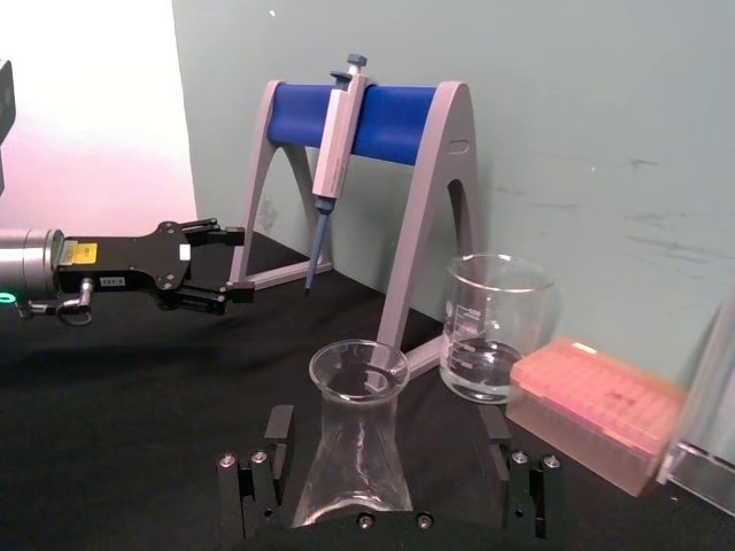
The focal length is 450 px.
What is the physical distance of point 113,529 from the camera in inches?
11.19

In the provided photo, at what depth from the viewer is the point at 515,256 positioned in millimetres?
467

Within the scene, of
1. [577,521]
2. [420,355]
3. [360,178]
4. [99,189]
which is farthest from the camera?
[99,189]

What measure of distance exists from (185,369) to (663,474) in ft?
1.379

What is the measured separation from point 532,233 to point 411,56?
0.243 m

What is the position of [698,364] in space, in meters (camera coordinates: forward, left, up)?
(0.359, -0.268, -0.071)

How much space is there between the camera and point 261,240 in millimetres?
844

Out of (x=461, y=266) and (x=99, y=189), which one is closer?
(x=461, y=266)

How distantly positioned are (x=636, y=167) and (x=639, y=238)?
0.058 meters

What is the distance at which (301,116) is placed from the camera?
522mm

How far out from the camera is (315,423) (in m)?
0.384

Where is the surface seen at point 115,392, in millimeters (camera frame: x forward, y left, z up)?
(411, 228, -107)

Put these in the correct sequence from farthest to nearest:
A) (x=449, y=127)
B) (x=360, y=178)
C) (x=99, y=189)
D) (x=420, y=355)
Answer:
(x=99, y=189), (x=360, y=178), (x=420, y=355), (x=449, y=127)

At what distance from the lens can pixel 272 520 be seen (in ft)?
0.395

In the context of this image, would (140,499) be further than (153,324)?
No

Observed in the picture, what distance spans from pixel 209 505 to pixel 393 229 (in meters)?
0.396

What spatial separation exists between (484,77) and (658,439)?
1.147 ft

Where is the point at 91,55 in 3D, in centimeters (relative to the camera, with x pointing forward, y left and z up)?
(89.5, 54.6, 44.0)

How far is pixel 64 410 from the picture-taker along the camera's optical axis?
0.386m

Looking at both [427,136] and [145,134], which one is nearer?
[427,136]

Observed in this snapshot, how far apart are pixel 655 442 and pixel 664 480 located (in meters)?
0.051

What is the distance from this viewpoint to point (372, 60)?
55.6 cm

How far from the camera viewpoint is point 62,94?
88.9cm
